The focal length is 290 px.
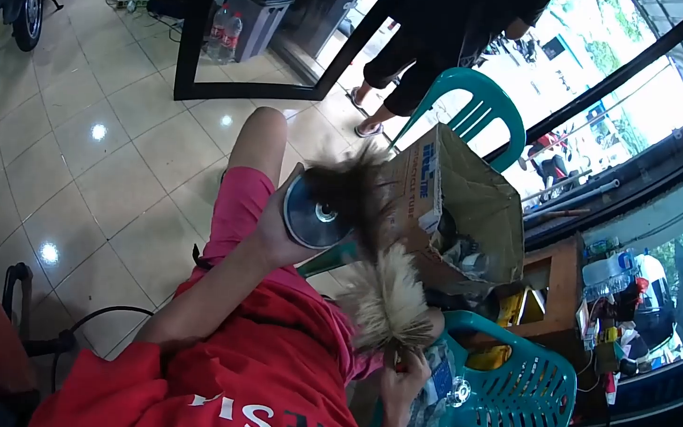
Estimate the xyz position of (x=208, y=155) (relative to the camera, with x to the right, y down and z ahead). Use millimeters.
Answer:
(-573, -250, 1136)

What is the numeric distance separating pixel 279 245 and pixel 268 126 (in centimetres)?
35.8

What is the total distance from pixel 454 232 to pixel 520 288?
0.879m

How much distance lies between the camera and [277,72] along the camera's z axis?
1.524m

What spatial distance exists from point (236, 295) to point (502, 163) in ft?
2.890

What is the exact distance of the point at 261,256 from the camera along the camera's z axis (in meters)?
0.365

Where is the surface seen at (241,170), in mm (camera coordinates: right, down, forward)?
(-203, -86, 559)

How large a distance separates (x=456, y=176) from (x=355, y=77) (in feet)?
4.570

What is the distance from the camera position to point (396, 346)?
16.16 inches

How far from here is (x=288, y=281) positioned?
1.550 feet

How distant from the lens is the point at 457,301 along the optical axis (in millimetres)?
1382

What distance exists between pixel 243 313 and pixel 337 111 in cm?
149.8

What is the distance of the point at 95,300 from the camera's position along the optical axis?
28.24 inches

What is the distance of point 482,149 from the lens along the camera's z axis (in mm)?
3147

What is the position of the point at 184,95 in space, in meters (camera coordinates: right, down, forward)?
(-0.711, -0.534, 1.095)

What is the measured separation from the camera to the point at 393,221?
27.85 inches

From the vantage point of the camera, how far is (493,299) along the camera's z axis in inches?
57.13

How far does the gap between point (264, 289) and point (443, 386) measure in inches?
32.06
